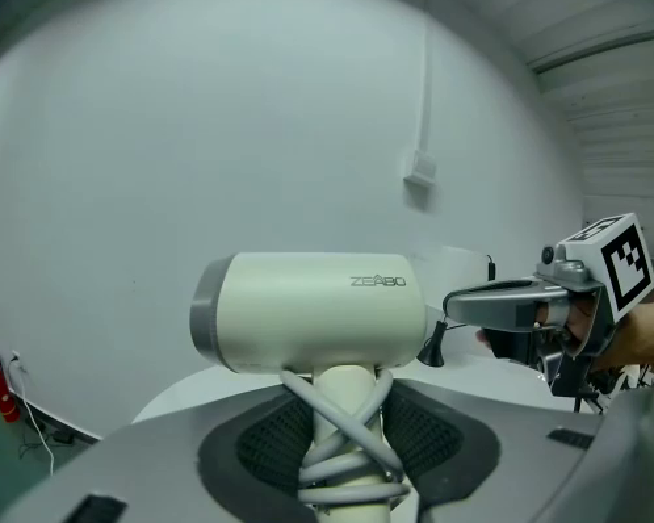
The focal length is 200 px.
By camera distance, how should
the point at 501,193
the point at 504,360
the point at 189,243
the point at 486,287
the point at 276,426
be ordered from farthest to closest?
1. the point at 501,193
2. the point at 504,360
3. the point at 189,243
4. the point at 486,287
5. the point at 276,426

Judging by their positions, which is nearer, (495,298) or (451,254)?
(495,298)

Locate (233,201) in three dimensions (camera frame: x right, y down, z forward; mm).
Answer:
(-238, -154, 482)

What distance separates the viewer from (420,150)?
1.828 ft

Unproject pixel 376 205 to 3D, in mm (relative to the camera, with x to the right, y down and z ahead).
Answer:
(140, -164, 558)

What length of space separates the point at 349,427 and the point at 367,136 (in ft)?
2.11

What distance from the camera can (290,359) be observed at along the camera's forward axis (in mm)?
81

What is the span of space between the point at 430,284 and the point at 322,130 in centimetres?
51.7

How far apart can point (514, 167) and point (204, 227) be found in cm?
123.7

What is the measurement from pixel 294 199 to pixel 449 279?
45.6 cm

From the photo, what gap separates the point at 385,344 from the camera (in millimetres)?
80

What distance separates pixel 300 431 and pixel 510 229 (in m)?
1.07

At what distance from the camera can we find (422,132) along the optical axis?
0.55 metres

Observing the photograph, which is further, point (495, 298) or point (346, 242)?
point (346, 242)

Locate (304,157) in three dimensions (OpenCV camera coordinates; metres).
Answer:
(-0.063, -0.276, 0.504)

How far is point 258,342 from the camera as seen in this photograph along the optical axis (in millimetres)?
79

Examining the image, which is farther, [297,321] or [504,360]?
[504,360]

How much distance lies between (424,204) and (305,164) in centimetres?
38.3

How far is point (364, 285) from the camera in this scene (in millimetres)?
85

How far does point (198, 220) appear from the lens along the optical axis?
46.9 centimetres

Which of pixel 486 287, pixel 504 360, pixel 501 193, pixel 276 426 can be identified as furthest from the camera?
pixel 501 193

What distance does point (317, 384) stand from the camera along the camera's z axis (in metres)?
0.08

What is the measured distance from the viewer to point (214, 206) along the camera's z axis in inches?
18.68
